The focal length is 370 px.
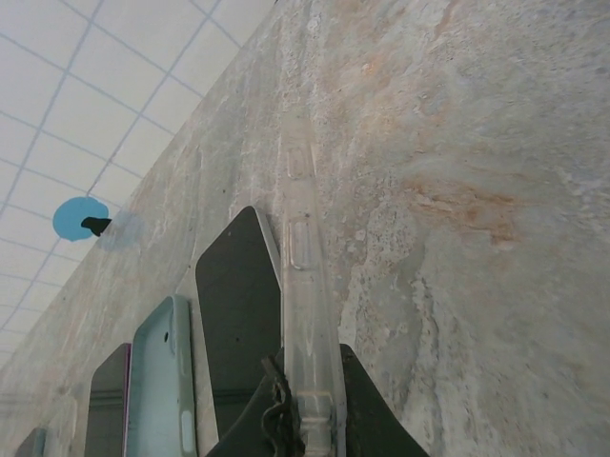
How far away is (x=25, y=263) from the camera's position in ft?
1.752

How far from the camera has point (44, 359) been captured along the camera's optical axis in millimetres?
503

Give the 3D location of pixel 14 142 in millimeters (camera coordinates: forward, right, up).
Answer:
(405, -323, 95)

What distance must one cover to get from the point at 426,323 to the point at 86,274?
490mm

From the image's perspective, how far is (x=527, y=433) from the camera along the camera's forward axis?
10.9 centimetres

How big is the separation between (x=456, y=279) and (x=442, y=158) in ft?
0.178

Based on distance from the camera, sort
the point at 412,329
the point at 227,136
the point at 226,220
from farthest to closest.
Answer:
the point at 227,136
the point at 226,220
the point at 412,329

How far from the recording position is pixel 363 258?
0.570 feet

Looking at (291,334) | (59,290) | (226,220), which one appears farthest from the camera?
(59,290)

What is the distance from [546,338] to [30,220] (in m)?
0.574

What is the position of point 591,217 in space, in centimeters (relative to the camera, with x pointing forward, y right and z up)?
(11.6, 8.9, 0.4)

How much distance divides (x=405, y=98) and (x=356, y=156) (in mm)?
38

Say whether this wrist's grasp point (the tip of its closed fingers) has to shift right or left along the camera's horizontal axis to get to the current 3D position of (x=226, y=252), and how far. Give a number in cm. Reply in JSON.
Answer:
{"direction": "left", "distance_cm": 5.5}

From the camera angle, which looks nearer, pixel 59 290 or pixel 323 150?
pixel 323 150

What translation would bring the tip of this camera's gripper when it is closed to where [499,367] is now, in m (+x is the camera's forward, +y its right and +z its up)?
(0.025, 0.060, -0.010)

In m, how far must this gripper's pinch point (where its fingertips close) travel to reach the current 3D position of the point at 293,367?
0.023

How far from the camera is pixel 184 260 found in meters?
0.301

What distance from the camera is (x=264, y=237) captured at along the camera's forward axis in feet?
0.709

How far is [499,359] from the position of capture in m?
0.120

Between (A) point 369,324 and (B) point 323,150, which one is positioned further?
(B) point 323,150

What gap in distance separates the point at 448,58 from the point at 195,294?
21.8 centimetres

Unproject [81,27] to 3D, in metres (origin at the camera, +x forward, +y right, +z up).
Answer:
(0.343, -0.212, 0.188)

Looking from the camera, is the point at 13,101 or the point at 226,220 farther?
the point at 13,101

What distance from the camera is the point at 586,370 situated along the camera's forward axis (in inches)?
4.11

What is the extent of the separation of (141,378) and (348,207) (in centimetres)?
21.3

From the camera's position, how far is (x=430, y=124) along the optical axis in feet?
0.565

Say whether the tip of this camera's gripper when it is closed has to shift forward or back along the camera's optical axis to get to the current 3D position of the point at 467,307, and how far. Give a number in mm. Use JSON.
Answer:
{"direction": "forward", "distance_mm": 38}
